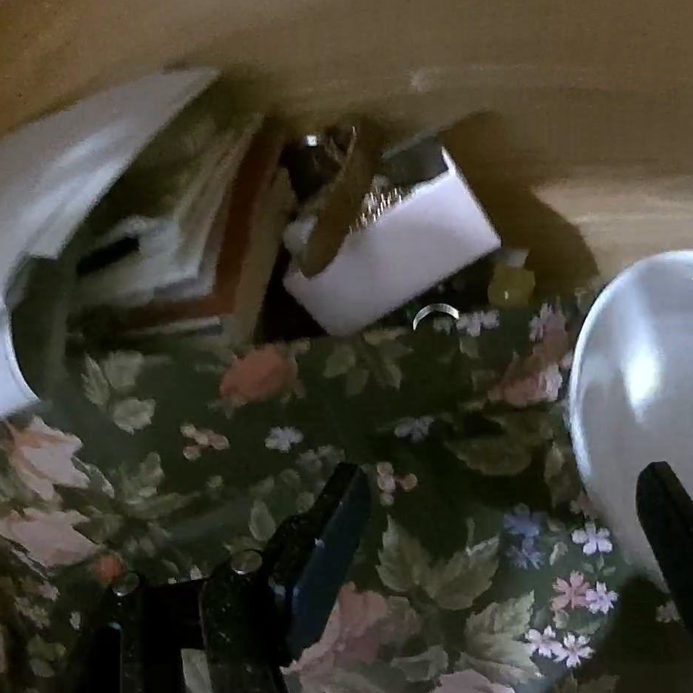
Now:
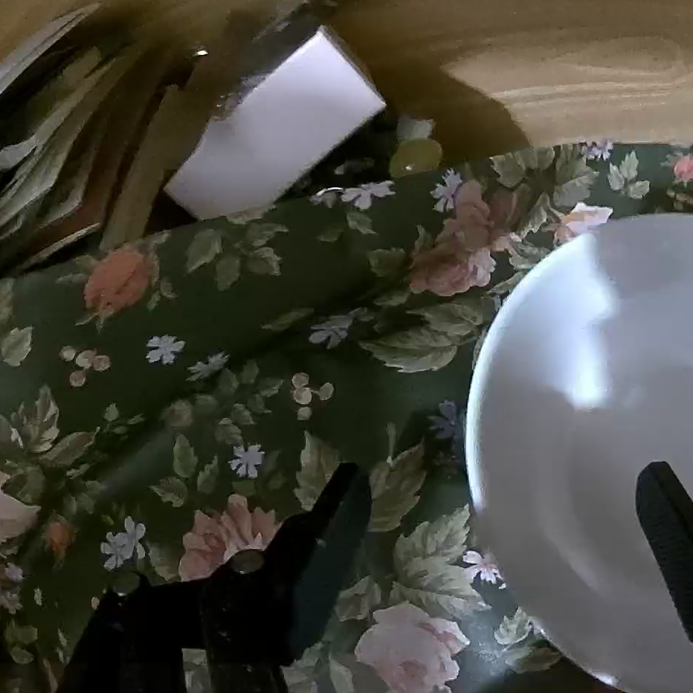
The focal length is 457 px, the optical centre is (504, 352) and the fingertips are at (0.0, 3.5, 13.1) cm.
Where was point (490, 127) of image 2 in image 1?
[568, 252]
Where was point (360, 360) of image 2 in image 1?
[443, 458]
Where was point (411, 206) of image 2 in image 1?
[511, 334]
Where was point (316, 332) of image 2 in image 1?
[401, 425]
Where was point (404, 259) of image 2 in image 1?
[497, 378]
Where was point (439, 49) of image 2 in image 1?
[532, 173]
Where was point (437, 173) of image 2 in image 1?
[534, 306]
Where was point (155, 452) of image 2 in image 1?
[233, 513]
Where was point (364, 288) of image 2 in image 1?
[455, 396]
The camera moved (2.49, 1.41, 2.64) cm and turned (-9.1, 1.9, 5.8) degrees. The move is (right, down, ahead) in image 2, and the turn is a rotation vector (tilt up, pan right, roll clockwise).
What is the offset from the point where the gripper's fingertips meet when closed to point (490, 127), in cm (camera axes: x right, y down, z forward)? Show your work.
Same point in image 1: (568, 252)
Lens distortion: too large to triangulate
Estimated depth ≈ 21.5 cm
Right of the camera ≈ -0.7 cm
Down from the camera ≈ -11.6 cm
From the fingertips = (right, down, depth) − fingertips = (-0.7, -11.6, 21.5) − (0.0, 3.5, 13.1) = (-0.7, -15.1, 8.4) cm
Between the fingers? no
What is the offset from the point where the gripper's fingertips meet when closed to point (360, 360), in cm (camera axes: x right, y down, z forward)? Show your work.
Same point in image 1: (443, 458)
Lens distortion: small
With the camera's turn undone = (443, 458) rotated by (9.1, -1.9, -5.8) degrees = (436, 390)
Shift in x = 436 − 360 = 76 px
Pixels from centre = 436 − 504 = -68 px
Depth = (focal length × move right − pixels from centre × move ahead) ÷ shift = (457 × 2.49 − (-68) × 2.64) ÷ 76 = (1137.93 − (-179.52)) ÷ 76 = 1317.45 ÷ 76 = 17.3 cm
Right of the camera ≈ -5.7 cm
Down from the camera ≈ 0.4 cm
From the fingertips = (right, down, depth) − fingertips = (-5.7, 0.4, 17.3) − (0.0, 3.5, 13.1) = (-5.7, -3.1, 4.2) cm
Between the fingers? no
